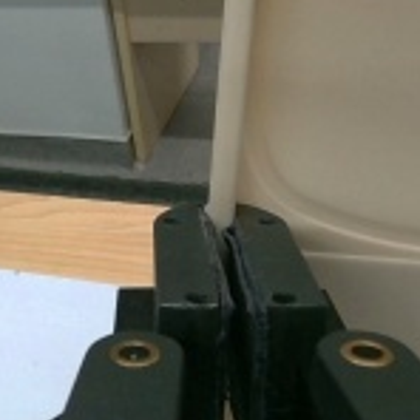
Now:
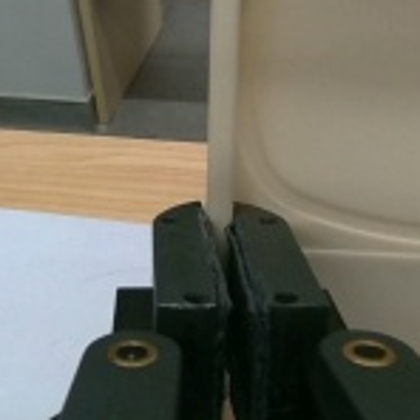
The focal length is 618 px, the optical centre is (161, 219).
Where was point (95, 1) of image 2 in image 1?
[134, 46]
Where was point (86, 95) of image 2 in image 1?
[125, 134]
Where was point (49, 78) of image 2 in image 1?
[90, 118]
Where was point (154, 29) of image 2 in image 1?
[191, 71]
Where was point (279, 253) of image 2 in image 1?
on the gripper
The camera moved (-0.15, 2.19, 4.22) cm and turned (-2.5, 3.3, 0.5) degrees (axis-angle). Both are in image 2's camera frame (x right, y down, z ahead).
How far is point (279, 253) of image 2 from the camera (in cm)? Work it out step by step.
Same point in image 1: it moves with the camera, so can't triangulate
Estimated depth ~ 9.3 cm
